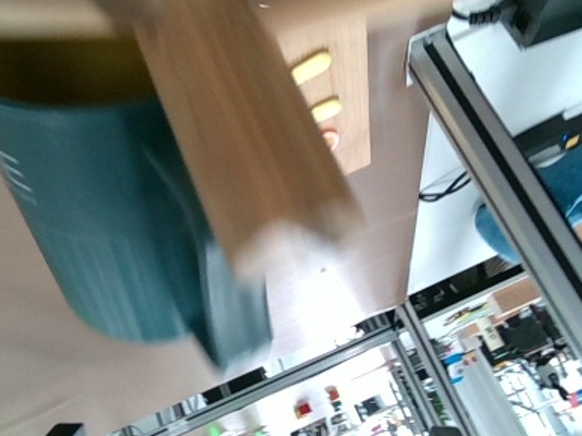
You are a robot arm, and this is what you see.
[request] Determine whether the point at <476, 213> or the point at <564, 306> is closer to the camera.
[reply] The point at <564, 306> is closest.
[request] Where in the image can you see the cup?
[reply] <87, 226>
